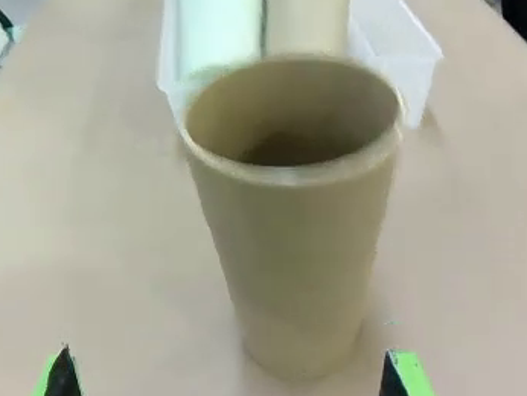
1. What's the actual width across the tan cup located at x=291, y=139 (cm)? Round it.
Approx. 7 cm
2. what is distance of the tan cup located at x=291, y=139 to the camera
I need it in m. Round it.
Approx. 0.25 m
